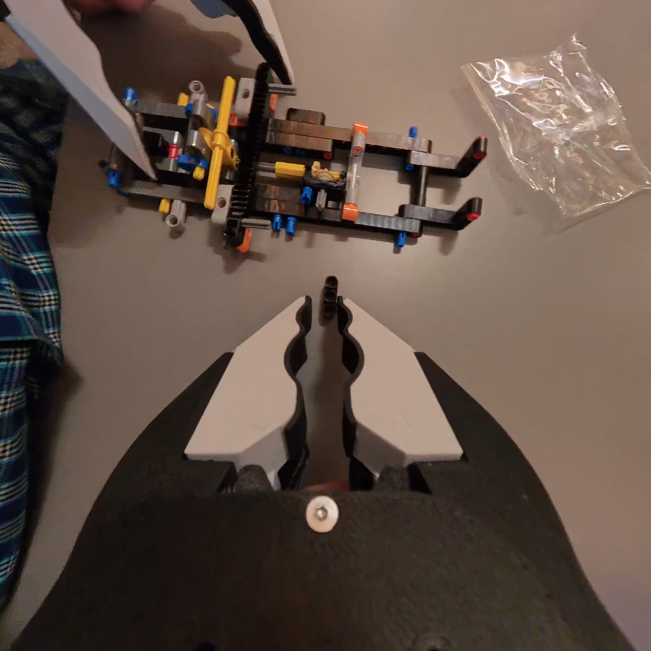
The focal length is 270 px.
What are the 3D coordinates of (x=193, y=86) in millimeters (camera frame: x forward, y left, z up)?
(154, 75, 135)

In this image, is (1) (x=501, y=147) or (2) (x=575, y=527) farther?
(1) (x=501, y=147)

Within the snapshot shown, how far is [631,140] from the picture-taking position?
17.4cm

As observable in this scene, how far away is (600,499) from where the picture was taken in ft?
0.476

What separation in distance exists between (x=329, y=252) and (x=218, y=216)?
0.206 ft

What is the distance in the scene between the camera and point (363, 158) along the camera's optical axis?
16.9 cm

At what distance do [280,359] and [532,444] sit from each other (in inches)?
5.89

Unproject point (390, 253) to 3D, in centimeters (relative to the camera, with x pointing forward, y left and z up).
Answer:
(16.1, -3.8, 4.3)

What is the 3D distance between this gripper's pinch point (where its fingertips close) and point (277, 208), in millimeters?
57

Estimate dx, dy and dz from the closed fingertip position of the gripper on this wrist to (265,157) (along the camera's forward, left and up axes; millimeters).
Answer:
(14, 37, 87)

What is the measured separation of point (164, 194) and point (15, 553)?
191mm

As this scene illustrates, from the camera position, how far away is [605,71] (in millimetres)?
181

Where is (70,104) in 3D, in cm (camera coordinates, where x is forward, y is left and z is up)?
(16.8, 15.7, 13.6)

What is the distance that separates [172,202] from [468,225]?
0.572ft

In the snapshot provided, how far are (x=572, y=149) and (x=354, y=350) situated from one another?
0.201 metres

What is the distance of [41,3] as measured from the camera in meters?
0.105

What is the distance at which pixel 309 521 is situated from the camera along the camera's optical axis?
0.160 feet

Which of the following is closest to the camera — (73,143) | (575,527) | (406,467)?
(406,467)

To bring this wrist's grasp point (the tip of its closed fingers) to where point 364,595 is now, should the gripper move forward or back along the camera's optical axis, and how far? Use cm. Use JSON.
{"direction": "back", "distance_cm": 11.2}

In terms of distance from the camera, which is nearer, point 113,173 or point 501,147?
point 113,173

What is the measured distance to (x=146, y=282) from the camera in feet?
0.509

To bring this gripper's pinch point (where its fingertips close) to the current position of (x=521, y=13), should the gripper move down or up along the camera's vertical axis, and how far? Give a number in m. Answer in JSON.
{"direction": "up", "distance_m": 0.197}

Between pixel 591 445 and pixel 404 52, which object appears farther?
pixel 404 52

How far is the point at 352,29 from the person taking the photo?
0.181m

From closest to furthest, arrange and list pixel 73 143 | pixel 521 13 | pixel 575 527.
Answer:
pixel 575 527
pixel 73 143
pixel 521 13

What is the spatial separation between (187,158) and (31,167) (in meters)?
0.110

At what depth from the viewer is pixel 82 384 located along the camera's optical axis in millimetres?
147
